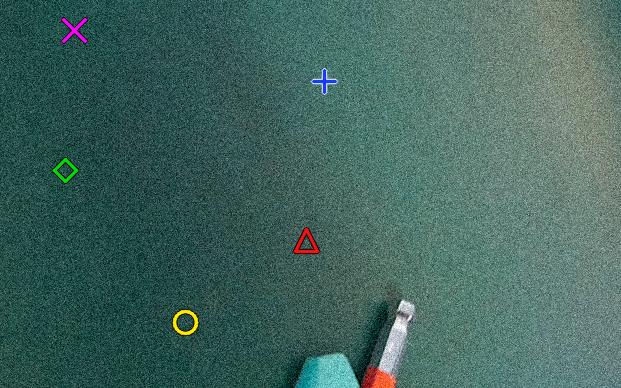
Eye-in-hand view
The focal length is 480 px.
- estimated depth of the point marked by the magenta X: 131 mm
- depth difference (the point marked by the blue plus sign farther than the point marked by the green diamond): 53 mm
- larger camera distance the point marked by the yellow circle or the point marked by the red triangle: the point marked by the red triangle
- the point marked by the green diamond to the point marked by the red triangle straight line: 70 mm
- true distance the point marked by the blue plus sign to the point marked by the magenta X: 75 mm
